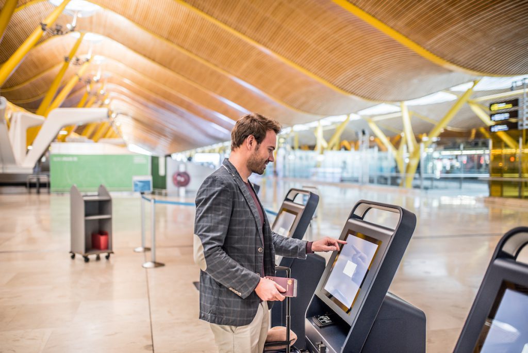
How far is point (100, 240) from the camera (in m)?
7.707
